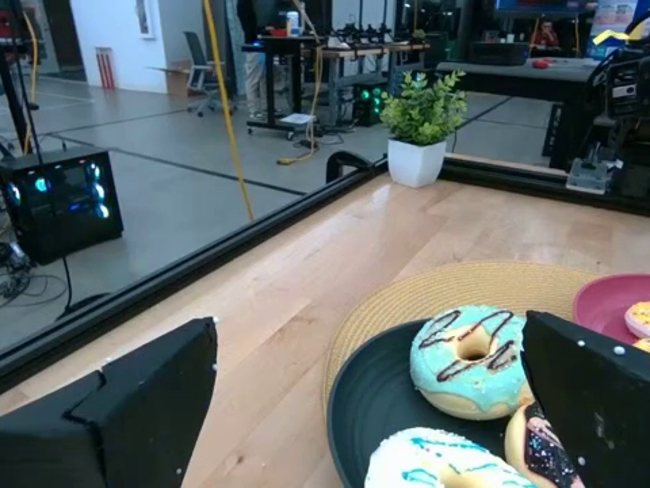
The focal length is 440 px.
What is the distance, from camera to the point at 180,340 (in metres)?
0.088

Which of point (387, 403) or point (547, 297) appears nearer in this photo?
point (387, 403)

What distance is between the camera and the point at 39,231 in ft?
7.414

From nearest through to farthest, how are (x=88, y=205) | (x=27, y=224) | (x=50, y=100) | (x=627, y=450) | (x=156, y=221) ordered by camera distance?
(x=627, y=450)
(x=27, y=224)
(x=88, y=205)
(x=156, y=221)
(x=50, y=100)

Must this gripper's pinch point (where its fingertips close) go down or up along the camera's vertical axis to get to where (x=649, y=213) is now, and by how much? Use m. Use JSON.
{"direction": "up", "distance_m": 0.062}

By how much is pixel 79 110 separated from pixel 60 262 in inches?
145.09

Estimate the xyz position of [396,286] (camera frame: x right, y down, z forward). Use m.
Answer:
(0.068, 0.041, 0.419)

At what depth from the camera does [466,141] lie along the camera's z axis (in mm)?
3976

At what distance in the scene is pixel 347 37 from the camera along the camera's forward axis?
4.270 m

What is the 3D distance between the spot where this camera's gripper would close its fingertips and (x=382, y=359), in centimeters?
19.8

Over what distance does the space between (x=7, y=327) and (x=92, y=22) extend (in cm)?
537.7

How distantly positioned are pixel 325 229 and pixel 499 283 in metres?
0.211

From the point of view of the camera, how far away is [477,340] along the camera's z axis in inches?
11.00

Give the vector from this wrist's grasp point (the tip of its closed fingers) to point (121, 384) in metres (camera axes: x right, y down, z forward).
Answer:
(-0.043, 0.002, -0.040)

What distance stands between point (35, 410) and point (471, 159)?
80.6cm

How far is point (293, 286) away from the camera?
42.1 cm

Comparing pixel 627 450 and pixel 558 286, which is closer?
pixel 627 450

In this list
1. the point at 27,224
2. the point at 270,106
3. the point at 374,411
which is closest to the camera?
the point at 374,411

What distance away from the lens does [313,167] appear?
3.845m

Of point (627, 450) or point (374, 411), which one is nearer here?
point (627, 450)

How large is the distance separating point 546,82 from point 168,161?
3.518 m

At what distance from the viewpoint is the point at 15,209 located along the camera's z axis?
218.4cm

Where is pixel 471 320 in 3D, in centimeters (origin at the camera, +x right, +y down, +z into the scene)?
(9.9, 5.1, 29.4)

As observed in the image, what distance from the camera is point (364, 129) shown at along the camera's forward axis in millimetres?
5113

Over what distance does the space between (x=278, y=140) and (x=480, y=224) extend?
4356 millimetres

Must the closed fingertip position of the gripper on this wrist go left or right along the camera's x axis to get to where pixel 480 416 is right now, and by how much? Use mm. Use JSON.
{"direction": "right", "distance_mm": 79}

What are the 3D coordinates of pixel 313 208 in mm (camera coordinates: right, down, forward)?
(-15, -48, 592)
